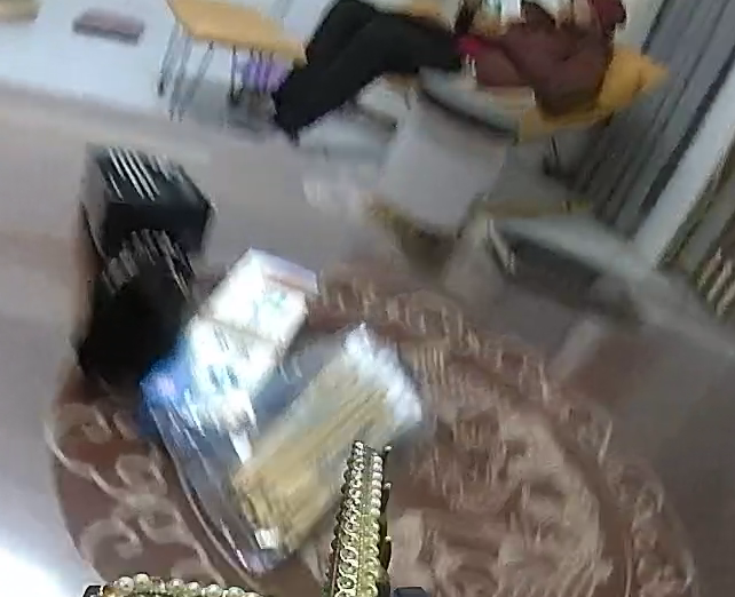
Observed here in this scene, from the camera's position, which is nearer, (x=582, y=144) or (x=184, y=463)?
(x=184, y=463)

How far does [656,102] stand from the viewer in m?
2.673

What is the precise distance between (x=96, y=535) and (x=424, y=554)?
148 mm

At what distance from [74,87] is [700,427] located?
200.3 centimetres

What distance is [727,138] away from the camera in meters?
2.459

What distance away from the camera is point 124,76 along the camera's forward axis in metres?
2.169

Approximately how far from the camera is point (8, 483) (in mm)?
246

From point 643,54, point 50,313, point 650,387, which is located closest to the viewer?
point 50,313

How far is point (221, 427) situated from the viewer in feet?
0.937

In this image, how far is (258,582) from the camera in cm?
26.0

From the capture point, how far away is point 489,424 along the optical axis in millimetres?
413

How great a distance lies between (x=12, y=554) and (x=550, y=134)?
2.194 metres

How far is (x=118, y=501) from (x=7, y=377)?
0.084 m

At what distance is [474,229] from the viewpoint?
59.8 centimetres

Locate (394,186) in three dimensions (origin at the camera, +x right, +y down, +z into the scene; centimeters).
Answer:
(2.3, -9.0, 56.5)

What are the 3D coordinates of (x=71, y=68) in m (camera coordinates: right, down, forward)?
(-0.923, -0.791, 2.093)

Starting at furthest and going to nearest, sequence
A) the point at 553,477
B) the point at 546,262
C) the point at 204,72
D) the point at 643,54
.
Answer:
1. the point at 643,54
2. the point at 204,72
3. the point at 546,262
4. the point at 553,477

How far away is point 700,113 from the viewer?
2561mm

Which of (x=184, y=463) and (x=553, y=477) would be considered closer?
(x=184, y=463)

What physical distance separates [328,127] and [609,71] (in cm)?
98.0

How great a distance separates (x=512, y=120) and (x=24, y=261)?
1.220 ft

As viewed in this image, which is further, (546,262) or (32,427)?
(546,262)

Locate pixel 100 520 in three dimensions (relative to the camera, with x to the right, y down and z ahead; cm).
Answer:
(-10.3, 8.5, 25.1)
